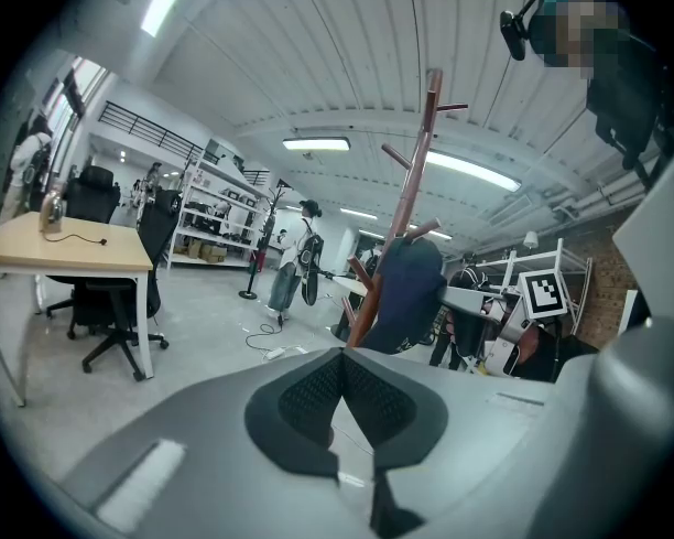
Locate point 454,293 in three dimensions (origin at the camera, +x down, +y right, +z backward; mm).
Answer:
(38, 182, -226)

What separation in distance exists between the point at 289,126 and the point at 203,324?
9.308 ft

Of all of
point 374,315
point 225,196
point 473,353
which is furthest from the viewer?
point 225,196

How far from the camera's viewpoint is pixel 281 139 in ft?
8.78

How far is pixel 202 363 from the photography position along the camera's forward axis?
97.0 centimetres

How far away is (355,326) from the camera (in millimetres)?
353

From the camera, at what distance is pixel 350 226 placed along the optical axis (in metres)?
5.31

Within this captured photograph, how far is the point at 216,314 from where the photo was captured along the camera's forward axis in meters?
1.65

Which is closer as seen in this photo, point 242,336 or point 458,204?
point 242,336

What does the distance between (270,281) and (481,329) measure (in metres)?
3.85

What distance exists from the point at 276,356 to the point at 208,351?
23.48 inches

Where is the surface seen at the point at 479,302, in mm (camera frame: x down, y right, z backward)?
(48, 205, -194)

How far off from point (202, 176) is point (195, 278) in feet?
5.48

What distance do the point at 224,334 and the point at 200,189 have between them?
2378 mm

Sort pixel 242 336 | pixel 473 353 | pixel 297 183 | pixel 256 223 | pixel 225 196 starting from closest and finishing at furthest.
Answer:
pixel 473 353 → pixel 242 336 → pixel 225 196 → pixel 256 223 → pixel 297 183

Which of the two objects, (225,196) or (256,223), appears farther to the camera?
(256,223)

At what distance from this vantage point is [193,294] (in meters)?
1.80

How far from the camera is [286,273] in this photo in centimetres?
210.2

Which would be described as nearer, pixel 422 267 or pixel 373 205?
pixel 422 267

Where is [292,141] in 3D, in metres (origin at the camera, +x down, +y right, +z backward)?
(-1.936, -0.680, -2.120)

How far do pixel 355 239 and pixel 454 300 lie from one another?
528.3cm

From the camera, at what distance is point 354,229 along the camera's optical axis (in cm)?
532.3

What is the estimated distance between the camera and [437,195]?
291.9cm
